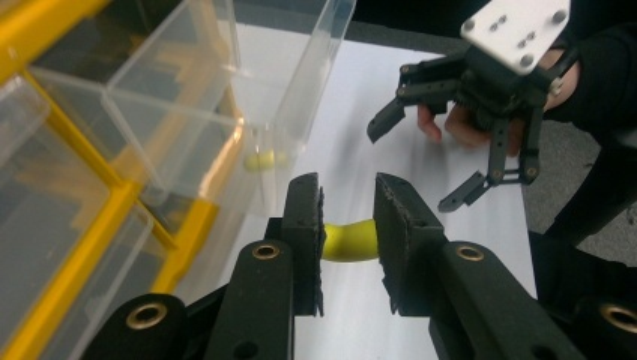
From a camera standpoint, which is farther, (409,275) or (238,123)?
(238,123)

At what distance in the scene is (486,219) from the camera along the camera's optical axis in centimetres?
32.0

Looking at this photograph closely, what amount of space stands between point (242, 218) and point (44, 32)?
0.213m

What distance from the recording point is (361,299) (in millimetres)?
275

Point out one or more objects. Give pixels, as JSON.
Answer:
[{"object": "pulled-out clear drawer", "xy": [224, 98]}]

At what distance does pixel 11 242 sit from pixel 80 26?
3.91 inches

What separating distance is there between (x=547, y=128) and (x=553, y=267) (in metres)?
1.114

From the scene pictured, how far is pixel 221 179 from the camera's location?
157 mm

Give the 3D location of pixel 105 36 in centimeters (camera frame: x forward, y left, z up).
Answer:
(16.7, 11.0, 7.4)

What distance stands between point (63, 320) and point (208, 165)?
109 mm

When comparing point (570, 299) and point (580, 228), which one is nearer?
point (570, 299)

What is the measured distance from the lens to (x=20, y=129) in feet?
0.383

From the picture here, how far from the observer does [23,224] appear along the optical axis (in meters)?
0.138

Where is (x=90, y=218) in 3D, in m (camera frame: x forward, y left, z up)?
(0.173, 0.122, -0.020)

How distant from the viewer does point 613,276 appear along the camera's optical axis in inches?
15.32

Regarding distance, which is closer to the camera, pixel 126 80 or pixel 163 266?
pixel 126 80

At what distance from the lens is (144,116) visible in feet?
0.423

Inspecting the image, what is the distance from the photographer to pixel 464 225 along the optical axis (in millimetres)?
316
